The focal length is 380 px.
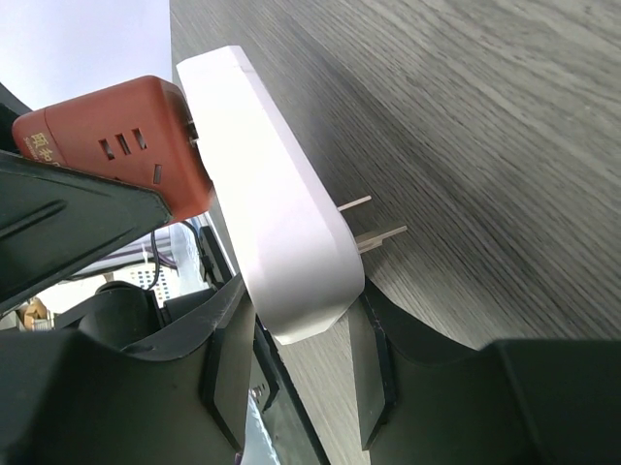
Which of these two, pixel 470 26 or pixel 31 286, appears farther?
pixel 31 286

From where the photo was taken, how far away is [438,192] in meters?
0.129

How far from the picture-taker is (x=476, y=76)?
0.107 metres

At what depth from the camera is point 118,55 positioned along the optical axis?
0.442 m

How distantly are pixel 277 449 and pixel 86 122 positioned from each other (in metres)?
0.351

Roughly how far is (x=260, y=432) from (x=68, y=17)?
0.489 m

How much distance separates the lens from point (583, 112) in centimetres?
8.6

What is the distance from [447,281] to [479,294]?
13mm

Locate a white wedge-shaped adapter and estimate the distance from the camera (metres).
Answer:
[271, 212], 0.109 metres

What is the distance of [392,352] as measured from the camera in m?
0.070

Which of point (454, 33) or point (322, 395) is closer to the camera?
point (454, 33)

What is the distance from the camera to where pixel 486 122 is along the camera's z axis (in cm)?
10.8

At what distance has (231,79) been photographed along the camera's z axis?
15.2 centimetres

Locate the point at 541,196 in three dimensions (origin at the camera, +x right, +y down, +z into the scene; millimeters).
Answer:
(60, -9, 98)

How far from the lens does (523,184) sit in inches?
4.02

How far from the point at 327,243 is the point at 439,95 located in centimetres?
6.1

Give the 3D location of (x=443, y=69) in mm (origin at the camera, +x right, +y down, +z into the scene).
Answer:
(41, -50, 116)

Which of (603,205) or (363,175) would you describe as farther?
(363,175)
